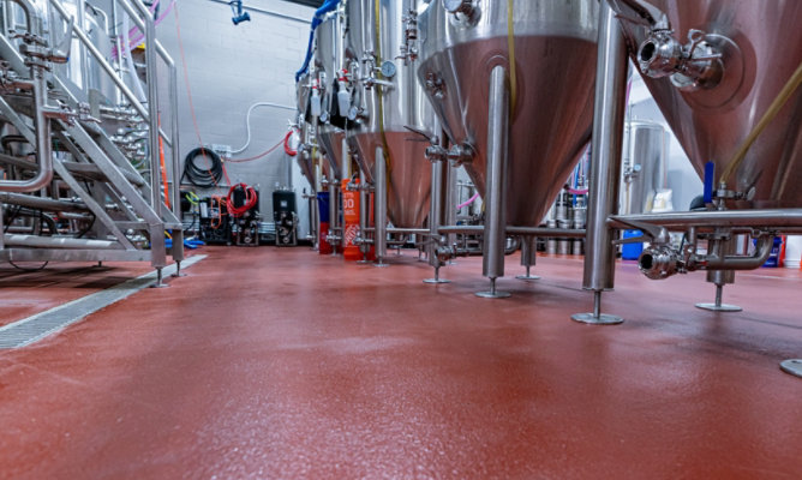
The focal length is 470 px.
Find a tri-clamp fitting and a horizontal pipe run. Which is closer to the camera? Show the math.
Tri-clamp fitting: at (681, 59), depth ≈ 163.0 cm
Horizontal pipe run: at (518, 232), depth ≈ 273.6 cm
Compare the depths: 163.0 < 273.6
Closer: tri-clamp fitting
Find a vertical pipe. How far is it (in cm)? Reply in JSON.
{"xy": [495, 174], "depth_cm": 254.1}
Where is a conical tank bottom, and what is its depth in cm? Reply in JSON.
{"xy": [532, 117], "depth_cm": 259.4}
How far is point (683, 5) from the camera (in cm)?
170.5
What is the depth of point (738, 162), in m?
1.738
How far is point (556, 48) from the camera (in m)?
2.437
